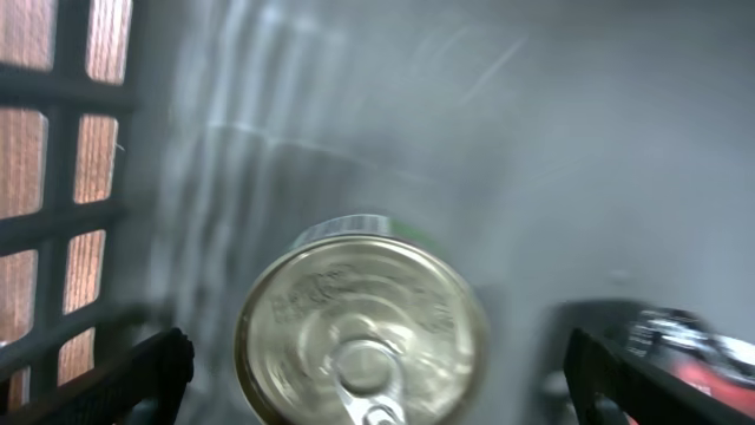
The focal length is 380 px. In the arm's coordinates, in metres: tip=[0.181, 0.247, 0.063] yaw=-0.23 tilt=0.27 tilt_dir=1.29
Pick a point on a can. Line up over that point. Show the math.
Can: pixel (360, 295)
Where the gripper would land: (373, 303)
Gap right in the image ~ -0.005 m
Gap up in the image ~ 0.003 m
Image right, in the arm's axes = (cos(yaw), sin(yaw)) = (cos(-0.23), sin(-0.23)) = (0.974, -0.228)
Image up, in the arm's axes = (-sin(yaw), cos(yaw)) = (0.228, 0.974)
Move = gap right * image right + gap up * image up = -0.005 * (0.974, -0.228) + 0.003 * (0.228, 0.974) = (-0.004, 0.004) m
Target = tip + move = (0.181, 0.247) + (-0.004, 0.004) = (0.177, 0.251) m
Length of the move = sqrt((-0.004)**2 + 0.004**2) = 0.006 m
Lined up before the move (within 0.02 m)? 0.006 < 0.02, so yes
